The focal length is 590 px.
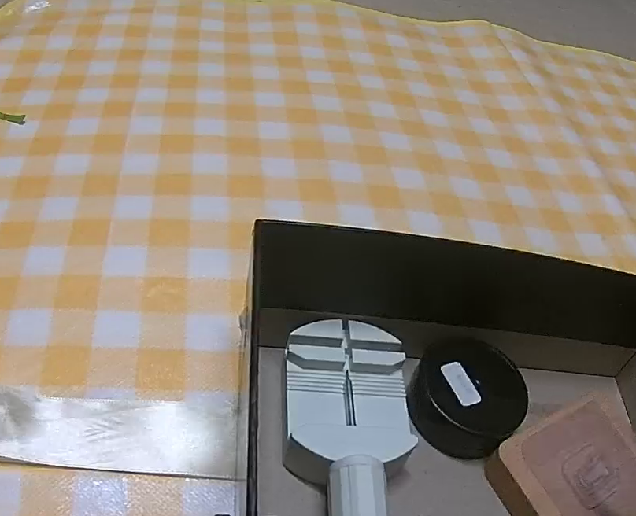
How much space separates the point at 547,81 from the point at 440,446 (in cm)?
39.9

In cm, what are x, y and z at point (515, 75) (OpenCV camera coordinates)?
(17.8, -17.0, 49.0)

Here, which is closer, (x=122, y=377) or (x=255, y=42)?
(x=122, y=377)

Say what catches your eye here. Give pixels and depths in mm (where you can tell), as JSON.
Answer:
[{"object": "yellow checked cloth", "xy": [169, 172], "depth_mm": 322}, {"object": "round black tin", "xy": [467, 396], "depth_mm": 227}, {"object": "brown wooden block", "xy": [578, 486], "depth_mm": 212}, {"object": "clear plastic strip", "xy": [83, 425]}]

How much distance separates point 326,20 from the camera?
49.7 cm

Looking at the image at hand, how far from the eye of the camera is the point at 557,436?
227mm

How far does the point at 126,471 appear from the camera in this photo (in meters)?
0.195

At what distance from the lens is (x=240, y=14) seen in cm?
48.9

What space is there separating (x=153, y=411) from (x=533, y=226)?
25.6 cm

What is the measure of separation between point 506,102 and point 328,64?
14.7cm

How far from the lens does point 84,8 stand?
0.456 meters

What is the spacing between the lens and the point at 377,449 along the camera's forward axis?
0.658ft

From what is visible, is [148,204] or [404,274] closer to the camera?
[404,274]

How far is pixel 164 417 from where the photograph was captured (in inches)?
8.45

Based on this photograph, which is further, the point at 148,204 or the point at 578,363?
the point at 148,204

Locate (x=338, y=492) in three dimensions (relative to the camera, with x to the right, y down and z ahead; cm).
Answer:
(0.8, 7.7, 18.3)

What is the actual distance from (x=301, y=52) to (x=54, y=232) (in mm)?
264

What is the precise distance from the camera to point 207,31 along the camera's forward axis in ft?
1.505
